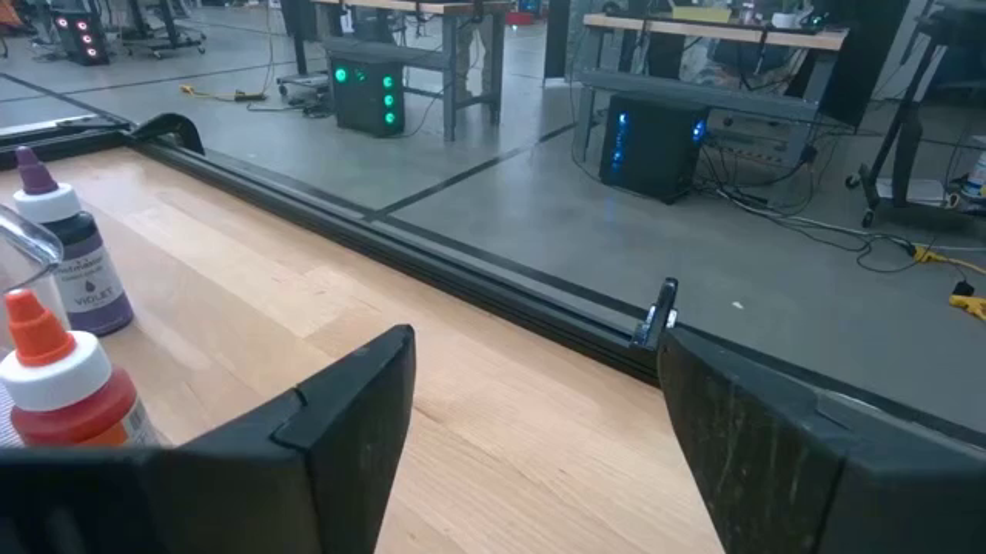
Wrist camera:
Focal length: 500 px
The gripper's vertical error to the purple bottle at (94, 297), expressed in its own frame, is 6.7 cm down.
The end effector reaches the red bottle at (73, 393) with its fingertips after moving 15.5 cm left, 4.3 cm down and 4.8 cm forward.
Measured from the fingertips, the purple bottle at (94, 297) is 32.8 cm away.
